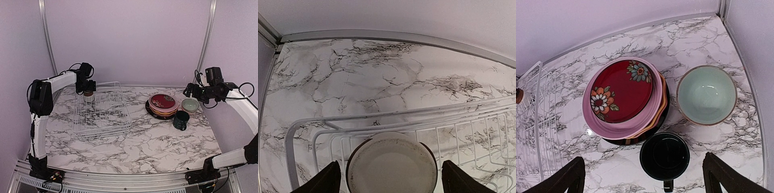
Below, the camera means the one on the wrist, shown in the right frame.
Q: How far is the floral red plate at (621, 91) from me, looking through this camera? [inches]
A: 12.5 inches, roughly.
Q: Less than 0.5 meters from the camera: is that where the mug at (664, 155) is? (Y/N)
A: Y.
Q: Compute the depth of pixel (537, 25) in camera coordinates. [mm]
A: The depth is 392 millimeters.
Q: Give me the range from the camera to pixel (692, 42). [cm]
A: Roughly 37.1 centimeters.
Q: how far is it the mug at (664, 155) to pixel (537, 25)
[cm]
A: About 62.5 centimeters.
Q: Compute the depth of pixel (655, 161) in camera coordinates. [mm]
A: 285 millimeters from the camera.
